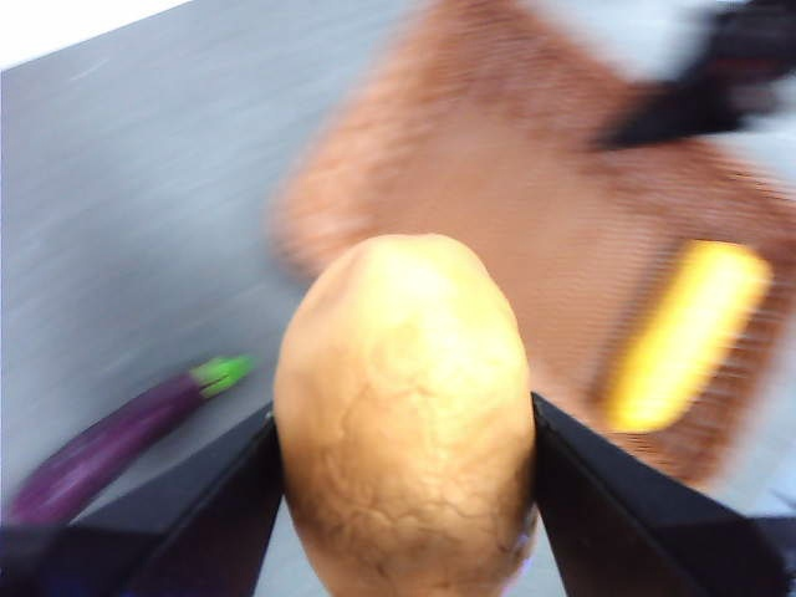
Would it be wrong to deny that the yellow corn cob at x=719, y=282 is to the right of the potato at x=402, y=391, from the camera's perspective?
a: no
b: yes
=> b: yes
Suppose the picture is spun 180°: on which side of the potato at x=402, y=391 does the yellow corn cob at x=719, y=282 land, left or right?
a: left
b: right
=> a: left
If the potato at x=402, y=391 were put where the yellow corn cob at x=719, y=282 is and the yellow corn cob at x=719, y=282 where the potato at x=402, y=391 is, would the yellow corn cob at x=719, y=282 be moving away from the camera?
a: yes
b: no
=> b: no
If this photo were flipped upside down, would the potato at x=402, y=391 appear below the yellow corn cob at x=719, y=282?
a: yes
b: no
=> b: no
